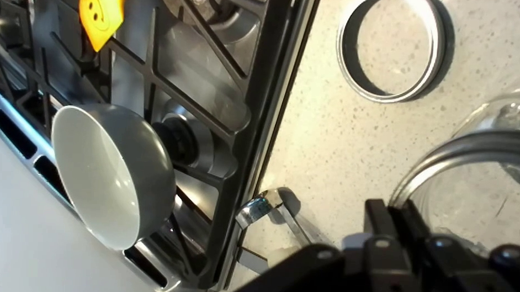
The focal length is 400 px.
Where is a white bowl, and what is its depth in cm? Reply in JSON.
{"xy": [111, 194], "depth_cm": 54.0}
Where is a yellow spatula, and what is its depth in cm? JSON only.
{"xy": [101, 3], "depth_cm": 43.9}
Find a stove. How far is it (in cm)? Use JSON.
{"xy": [197, 62], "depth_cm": 50.7}
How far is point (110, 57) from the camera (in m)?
0.529
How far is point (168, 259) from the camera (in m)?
0.578
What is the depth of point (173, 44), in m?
0.522
